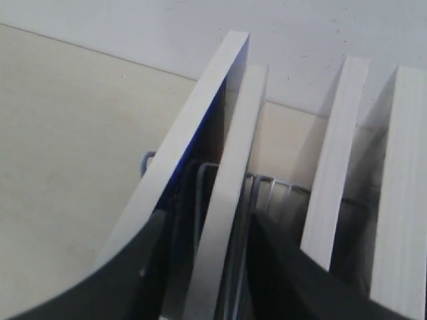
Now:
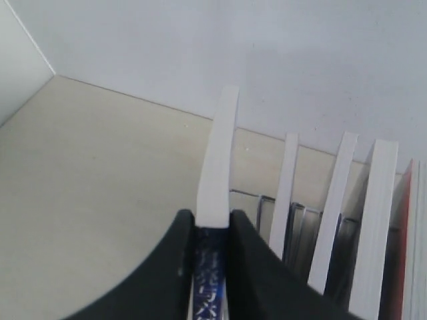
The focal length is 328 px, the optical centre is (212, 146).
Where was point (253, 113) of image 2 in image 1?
[209, 57]
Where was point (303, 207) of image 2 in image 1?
[271, 178]
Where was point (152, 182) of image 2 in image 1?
[75, 150]
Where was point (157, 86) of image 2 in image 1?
[83, 22]
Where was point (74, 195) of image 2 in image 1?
out of view
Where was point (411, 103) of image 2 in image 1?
[422, 32]
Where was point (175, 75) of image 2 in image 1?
[102, 3]
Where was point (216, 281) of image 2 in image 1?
moved
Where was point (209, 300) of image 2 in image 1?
moved
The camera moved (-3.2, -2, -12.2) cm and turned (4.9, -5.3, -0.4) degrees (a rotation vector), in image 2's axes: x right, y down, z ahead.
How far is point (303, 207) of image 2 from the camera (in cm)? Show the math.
Match in image 1: (271, 178)
Lens distortion: small
Corrected for the turn = (271, 178) rotated by (-4.9, 5.3, 0.4) degrees = (304, 208)
Shift in x = 304 - 303 = 1 px, too small to triangulate
Estimated depth ≈ 47.2 cm
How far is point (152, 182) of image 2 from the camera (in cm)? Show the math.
Match in image 1: (75, 150)
Lens distortion: small
Corrected for the turn = (75, 150) rotated by (-4.9, 5.3, 0.4) degrees = (109, 177)
Shift in x = 109 - 152 = -43 px
Pixels from centre = 109 - 212 = -103 px
Depth = (focal length * move right - pixels from centre * move ahead) / shift = (328 * (-3.2) - (-103) * (-12.2)) / (-43) = (-1049.6 - 1256.6) / (-43) = -2306.2 / (-43) = 53.6 cm
